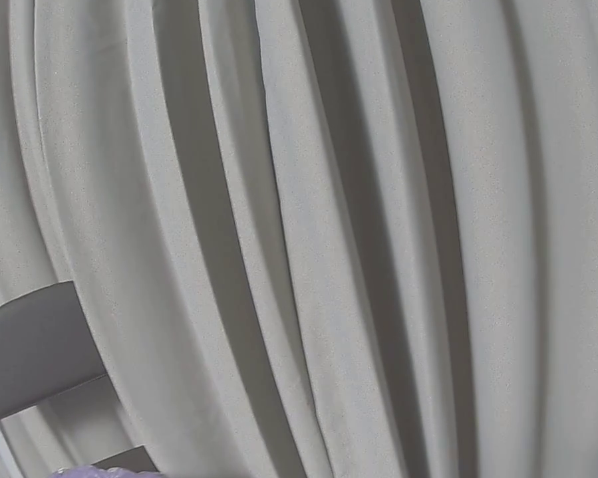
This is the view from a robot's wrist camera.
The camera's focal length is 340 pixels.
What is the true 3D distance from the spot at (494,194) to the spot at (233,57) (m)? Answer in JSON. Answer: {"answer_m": 0.356}
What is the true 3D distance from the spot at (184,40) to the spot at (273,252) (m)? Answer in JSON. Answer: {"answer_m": 0.313}
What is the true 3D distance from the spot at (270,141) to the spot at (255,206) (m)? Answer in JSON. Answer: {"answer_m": 0.084}
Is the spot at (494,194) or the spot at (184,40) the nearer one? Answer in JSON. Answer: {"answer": "spot at (494,194)"}
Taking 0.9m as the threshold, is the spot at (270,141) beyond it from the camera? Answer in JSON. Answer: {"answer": false}
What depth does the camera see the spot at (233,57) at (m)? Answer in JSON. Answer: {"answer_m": 0.420}
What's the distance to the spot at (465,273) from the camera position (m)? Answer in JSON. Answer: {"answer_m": 0.422}
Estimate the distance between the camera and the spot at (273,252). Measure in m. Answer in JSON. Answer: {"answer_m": 0.430}
